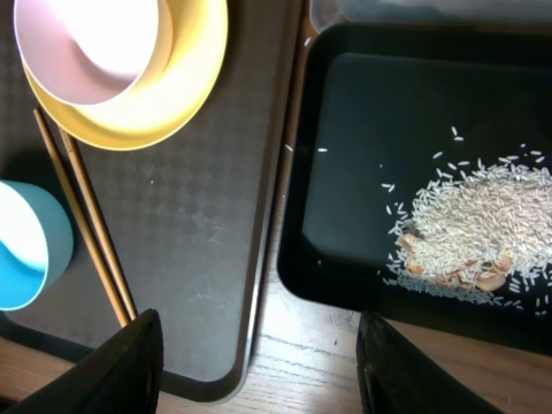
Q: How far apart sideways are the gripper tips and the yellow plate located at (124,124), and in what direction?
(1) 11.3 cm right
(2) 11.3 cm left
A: (2) 11.3 cm left
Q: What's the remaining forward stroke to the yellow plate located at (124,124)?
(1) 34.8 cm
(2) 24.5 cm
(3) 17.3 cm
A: (2) 24.5 cm
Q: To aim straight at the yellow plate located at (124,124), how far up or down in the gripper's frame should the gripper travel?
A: 0.2 cm up
